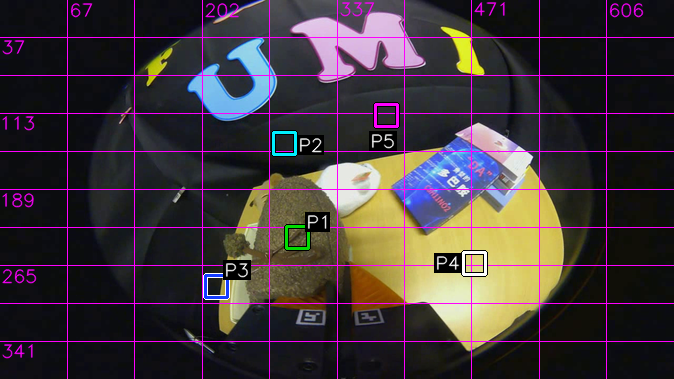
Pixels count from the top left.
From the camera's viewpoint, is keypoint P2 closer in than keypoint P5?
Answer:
Nope
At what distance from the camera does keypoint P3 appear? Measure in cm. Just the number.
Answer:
65.3
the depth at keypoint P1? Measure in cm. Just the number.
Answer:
12.3
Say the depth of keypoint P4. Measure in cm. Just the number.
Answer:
27.1
